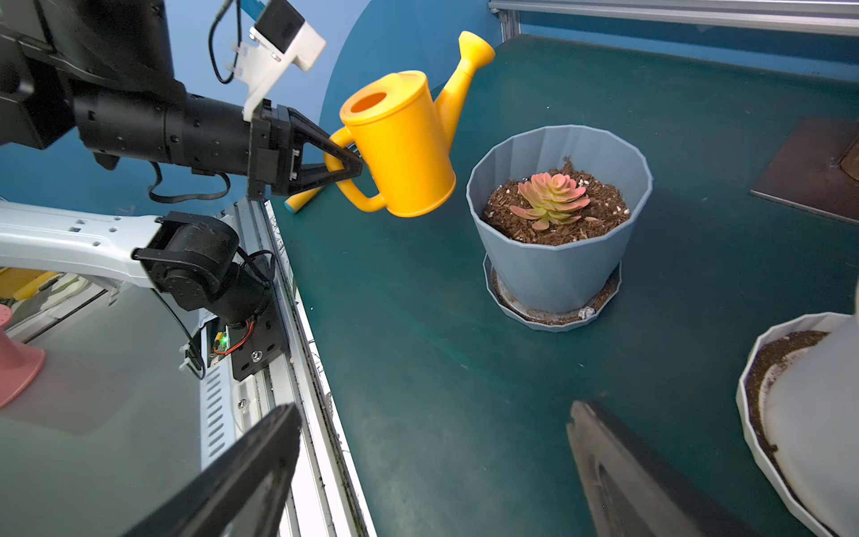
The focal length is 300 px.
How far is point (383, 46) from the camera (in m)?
0.648
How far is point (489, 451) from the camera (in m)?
0.259
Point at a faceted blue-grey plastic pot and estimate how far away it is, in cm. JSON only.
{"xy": [553, 278], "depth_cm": 24.1}
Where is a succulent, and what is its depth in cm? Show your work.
Position in the image: (553, 194)
Edge pixels: (524, 182), (576, 220)
Apparent size = √((576 - 524)² + (220 - 182)²) = 64 px
Physical size ≈ 5.7 cm
Distance = focal length × physical size / apparent size = 300 × 5.7 / 64 = 26.7 cm
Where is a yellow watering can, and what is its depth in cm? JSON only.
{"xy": [401, 129], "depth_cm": 26.6}
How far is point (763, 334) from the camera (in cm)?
23.7
